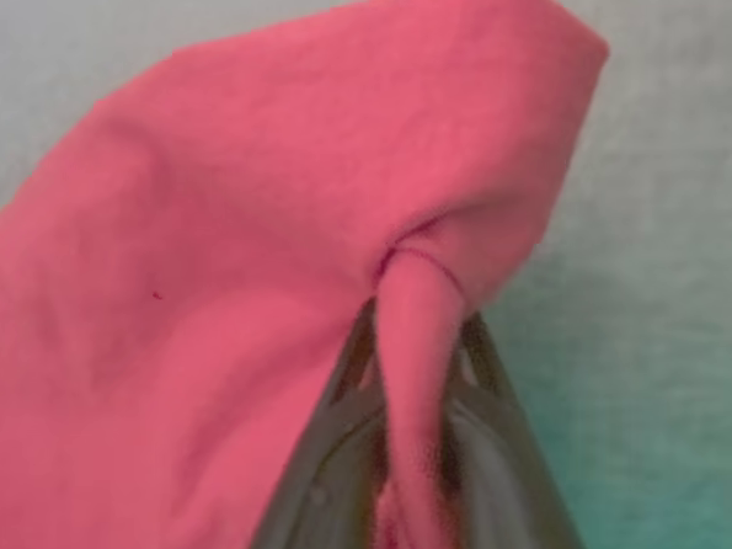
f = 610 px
camera to the point at 625,75 distance pls
Options: 25 inches | 6 inches | 12 inches | 3 inches
6 inches

Pick the nearer of the point at 7,457 and the point at 635,174.
Options: the point at 7,457 | the point at 635,174
the point at 635,174

How much distance separates the camera from the point at 695,518?
Options: 4 inches | 2 inches
4 inches

Quick one: depth of the point at 3,26?
Options: 16 inches | 9 inches | 5 inches | 3 inches
16 inches

camera to the point at 624,542 distance pls
Options: 2 inches | 4 inches
4 inches

Work out how far the point at 7,457 is from the point at 635,174.
Options: 17 inches | 25 inches | 8 inches | 11 inches
8 inches

